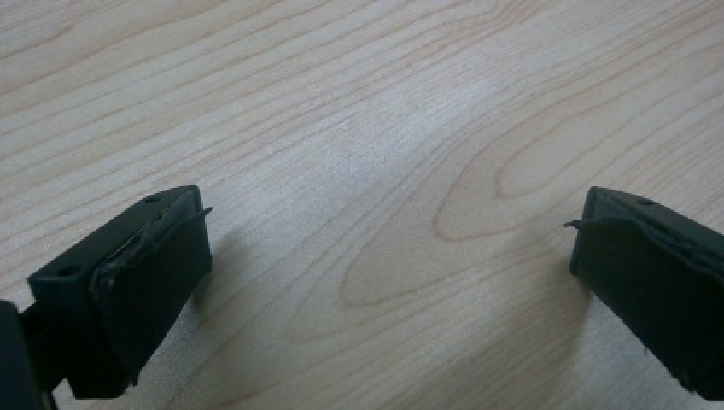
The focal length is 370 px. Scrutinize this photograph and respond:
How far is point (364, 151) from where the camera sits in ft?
0.366

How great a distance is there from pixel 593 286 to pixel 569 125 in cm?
5.7

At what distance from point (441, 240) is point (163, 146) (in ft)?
0.285

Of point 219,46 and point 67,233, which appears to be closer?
point 67,233

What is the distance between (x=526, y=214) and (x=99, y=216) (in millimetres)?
120

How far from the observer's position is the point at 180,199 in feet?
0.250

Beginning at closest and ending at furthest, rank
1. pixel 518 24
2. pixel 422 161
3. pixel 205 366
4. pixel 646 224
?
1. pixel 646 224
2. pixel 205 366
3. pixel 422 161
4. pixel 518 24

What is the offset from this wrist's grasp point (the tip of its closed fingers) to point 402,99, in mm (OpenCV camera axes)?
(3, -36, 7)

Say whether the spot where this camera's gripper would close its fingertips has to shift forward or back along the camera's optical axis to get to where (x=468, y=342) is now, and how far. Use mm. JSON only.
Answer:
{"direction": "back", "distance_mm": 19}

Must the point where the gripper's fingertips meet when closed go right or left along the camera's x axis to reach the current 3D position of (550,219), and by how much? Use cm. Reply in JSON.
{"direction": "right", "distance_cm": 4.3}

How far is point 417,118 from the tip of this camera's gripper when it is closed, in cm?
3.0

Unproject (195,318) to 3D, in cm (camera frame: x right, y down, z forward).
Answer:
(-4.2, 2.9, 9.3)

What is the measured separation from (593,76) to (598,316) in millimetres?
79

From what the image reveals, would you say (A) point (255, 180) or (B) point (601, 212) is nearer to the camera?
(B) point (601, 212)

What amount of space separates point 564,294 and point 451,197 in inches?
1.53

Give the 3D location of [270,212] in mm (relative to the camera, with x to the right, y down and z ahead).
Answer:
(-26, 2, 104)

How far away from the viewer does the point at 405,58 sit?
0.125m

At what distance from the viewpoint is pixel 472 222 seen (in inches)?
4.08

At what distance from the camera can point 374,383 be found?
0.291ft

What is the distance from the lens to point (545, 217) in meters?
0.105

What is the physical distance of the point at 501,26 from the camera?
0.131 meters

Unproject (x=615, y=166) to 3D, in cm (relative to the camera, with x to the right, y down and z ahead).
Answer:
(7.7, -1.2, 11.1)

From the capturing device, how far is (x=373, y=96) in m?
0.119

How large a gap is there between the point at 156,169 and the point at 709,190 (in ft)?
0.537

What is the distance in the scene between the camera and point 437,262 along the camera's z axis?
10.0 centimetres

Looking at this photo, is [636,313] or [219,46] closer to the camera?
[636,313]

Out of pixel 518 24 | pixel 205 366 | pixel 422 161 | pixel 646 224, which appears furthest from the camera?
pixel 518 24
